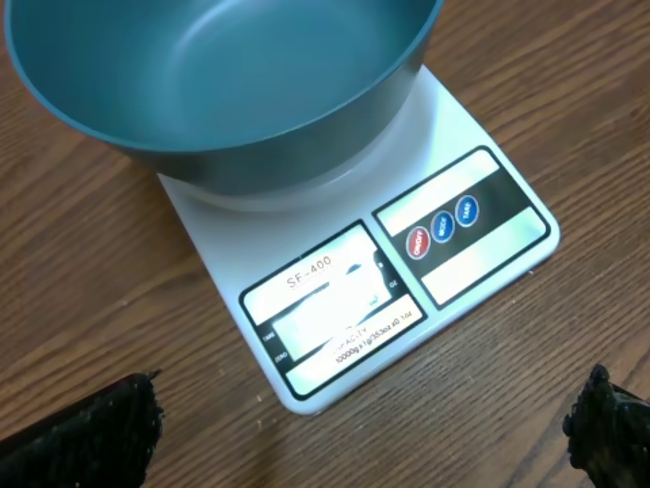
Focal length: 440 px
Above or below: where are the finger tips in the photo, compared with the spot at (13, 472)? above
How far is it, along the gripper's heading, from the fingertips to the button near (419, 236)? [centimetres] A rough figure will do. 12 cm
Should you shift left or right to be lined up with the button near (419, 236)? right
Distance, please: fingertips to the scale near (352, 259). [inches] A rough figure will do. 4 in
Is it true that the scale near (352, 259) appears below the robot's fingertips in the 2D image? no
